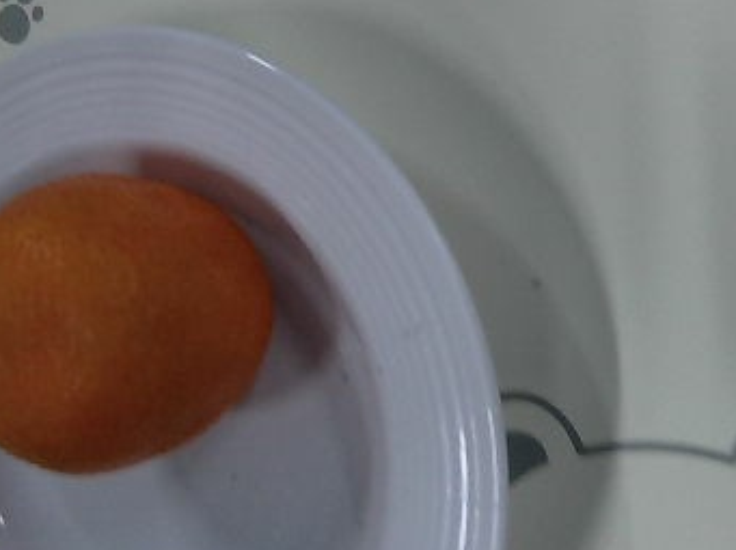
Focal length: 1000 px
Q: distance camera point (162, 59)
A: Estimated at 254 millimeters.
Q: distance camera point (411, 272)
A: Estimated at 226 millimeters.
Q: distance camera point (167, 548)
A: Estimated at 293 millimeters.
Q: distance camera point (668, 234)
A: Estimated at 225 millimeters.
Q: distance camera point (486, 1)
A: Estimated at 243 millimeters.
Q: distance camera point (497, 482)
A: Estimated at 220 millimeters.
